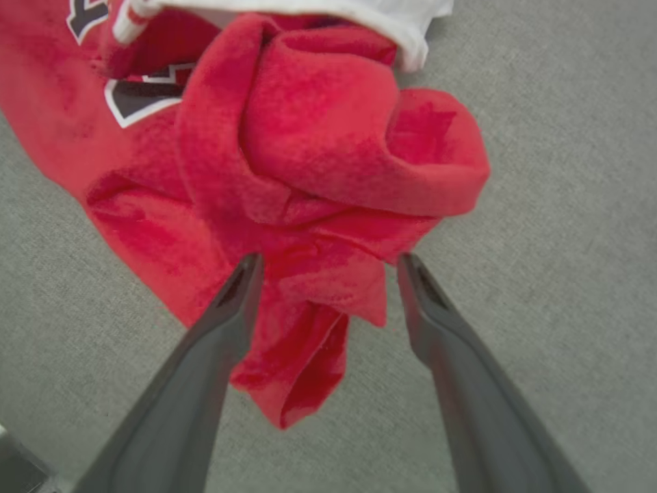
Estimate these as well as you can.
how far away is the surface at (x=1, y=156) from the surface at (x=604, y=248) Answer: 0.307 meters
how far away is the surface at (x=545, y=269) from the surface at (x=142, y=55) Answer: 0.202 meters
how far away is the surface at (x=495, y=266) from the surface at (x=2, y=181) Answer: 0.240 meters
By what amount is the surface at (x=604, y=248) deeper than the surface at (x=142, y=55)? Answer: 0.055 meters
Could you estimate how far the surface at (x=545, y=269) is from the camera? Answer: 0.167 meters
Checking: how far is the surface at (x=2, y=181) from my camera right now? Answer: 0.149 meters
Give me the range from the camera to the surface at (x=1, y=156). Answer: 0.149 meters
What is the distance between the camera and the surface at (x=495, y=266)? Answer: 0.163 meters
